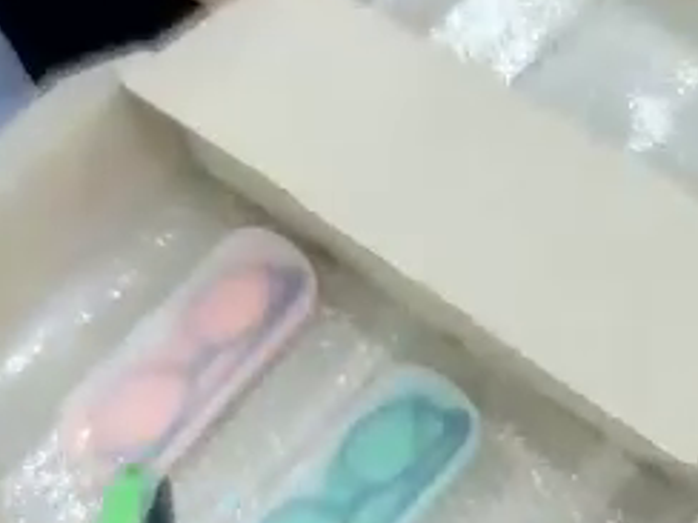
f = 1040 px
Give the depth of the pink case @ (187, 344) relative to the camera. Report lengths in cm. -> about 56.0 cm
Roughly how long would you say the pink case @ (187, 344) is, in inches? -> about 6.6 in
